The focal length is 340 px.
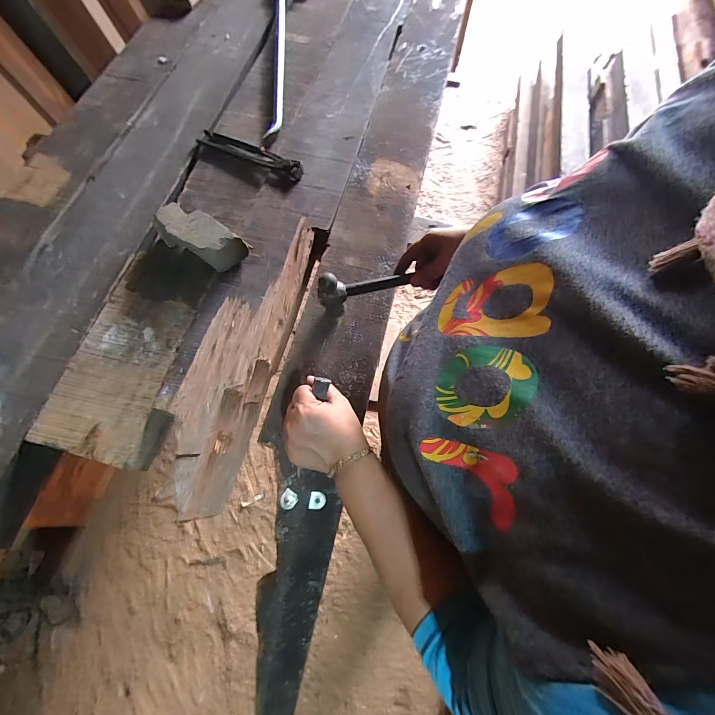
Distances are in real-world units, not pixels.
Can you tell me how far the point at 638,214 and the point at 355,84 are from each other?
789 mm

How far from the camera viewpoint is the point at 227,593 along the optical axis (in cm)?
107.5

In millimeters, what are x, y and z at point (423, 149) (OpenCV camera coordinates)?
(129, -410, 676)

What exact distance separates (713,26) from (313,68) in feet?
5.87

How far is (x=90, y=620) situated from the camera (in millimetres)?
1048

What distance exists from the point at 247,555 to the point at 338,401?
0.99 metres

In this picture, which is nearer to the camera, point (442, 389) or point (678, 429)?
point (678, 429)

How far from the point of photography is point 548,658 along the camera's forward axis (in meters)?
0.13

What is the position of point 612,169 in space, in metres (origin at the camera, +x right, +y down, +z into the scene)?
(0.159, -0.117, 0.214)

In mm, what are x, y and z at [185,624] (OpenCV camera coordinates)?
(-520, 809, 1042)

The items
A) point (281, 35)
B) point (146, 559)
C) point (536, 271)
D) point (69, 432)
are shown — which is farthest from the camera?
point (146, 559)

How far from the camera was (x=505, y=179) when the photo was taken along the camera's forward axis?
1635mm

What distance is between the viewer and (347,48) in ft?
2.69

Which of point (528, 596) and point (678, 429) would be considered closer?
point (678, 429)

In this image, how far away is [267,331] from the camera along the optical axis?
1.760ft

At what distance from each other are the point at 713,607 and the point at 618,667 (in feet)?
0.11

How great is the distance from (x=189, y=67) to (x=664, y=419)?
1014mm

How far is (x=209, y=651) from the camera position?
1.01 m

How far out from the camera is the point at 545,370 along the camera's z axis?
0.18 metres

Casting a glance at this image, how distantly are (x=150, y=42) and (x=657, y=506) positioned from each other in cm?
116.0

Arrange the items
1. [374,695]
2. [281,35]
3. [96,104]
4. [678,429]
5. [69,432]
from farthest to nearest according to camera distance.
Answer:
[374,695]
[281,35]
[96,104]
[69,432]
[678,429]

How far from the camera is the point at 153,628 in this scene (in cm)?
104.3

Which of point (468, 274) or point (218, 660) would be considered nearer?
point (468, 274)
